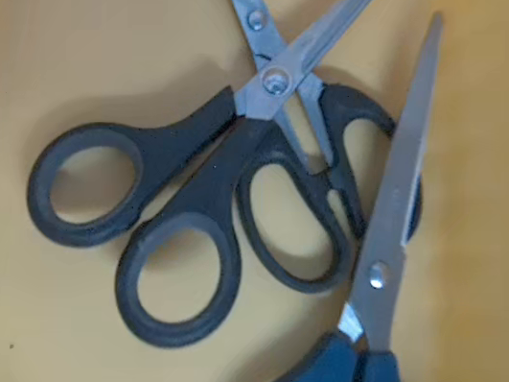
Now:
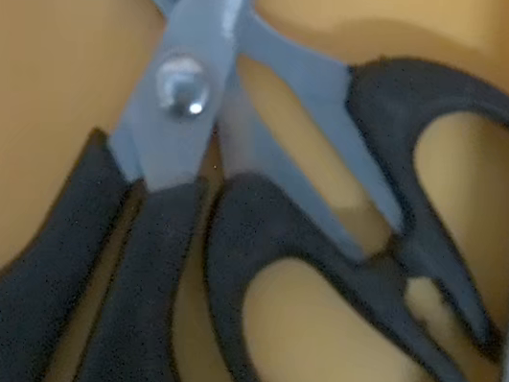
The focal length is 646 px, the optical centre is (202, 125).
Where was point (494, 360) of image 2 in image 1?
[357, 206]
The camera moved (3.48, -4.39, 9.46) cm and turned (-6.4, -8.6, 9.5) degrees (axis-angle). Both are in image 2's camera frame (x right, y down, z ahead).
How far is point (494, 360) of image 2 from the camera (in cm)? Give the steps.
Match in image 1: (357, 206)
Lens distortion: small, but non-square pixels can throw off triangulation
Depth by eye ≈ 10.1 cm
